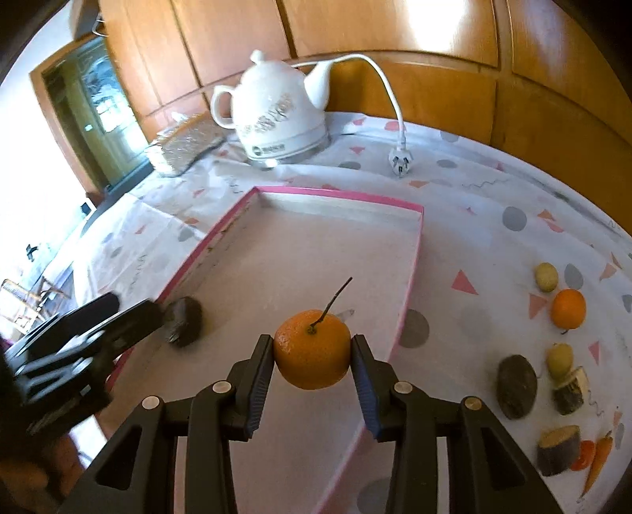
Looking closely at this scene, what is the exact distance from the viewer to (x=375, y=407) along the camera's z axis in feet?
0.23

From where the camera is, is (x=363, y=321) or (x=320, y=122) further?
(x=320, y=122)

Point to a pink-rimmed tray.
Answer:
[415, 257]

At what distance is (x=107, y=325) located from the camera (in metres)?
0.09

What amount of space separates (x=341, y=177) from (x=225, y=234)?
151mm

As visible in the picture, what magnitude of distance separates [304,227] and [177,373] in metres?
0.18

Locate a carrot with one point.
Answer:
(598,461)

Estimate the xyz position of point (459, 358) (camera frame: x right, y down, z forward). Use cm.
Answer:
(10.4, 5.9, 14.0)

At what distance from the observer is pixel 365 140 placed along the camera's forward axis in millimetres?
355

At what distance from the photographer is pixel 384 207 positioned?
8.26 inches

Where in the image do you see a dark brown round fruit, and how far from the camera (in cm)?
[184,321], 17.1 cm

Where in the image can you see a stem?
(327, 310)

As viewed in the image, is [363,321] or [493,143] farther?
[493,143]

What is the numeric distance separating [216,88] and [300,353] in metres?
0.45

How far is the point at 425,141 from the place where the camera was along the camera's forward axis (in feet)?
1.01

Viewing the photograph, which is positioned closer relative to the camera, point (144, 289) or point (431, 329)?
point (431, 329)

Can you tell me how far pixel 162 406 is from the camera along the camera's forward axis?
0.06 m

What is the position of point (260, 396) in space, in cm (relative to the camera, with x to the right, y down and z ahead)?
(-1.9, 4.7, 8.4)

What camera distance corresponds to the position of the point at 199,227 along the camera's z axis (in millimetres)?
291

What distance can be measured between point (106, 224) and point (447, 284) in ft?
2.23

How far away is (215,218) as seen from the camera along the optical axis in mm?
293
